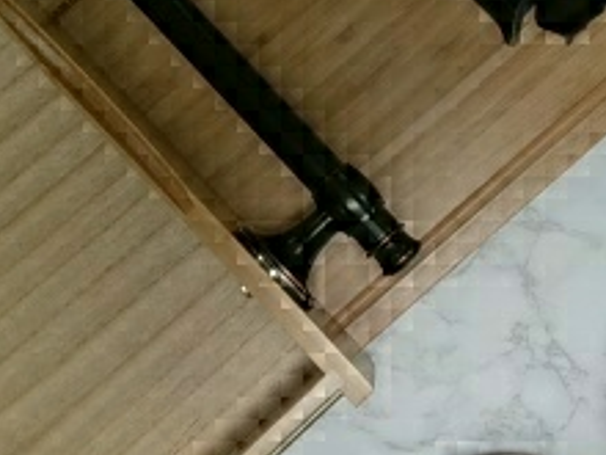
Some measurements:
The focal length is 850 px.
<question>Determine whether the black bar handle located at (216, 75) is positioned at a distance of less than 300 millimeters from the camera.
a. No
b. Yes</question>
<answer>a</answer>
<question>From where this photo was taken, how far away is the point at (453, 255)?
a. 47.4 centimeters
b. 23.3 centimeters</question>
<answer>a</answer>
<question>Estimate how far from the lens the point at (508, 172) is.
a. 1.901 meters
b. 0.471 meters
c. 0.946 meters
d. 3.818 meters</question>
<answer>b</answer>
